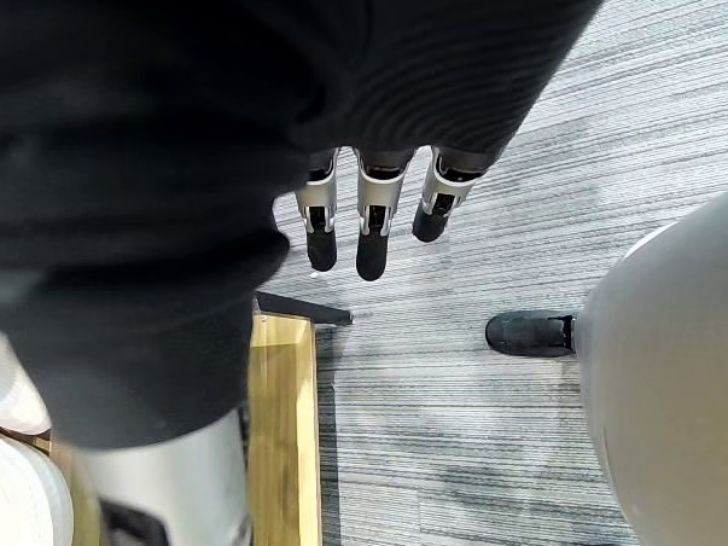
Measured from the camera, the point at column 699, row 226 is 0.161 m away.
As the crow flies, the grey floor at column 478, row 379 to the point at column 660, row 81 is 0.486 m.
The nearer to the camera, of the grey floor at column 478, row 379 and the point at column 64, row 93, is the point at column 64, row 93.
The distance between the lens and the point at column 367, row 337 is 0.628 m.
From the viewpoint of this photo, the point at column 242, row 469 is 0.071 m away.
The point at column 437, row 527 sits 0.540 m from the camera.
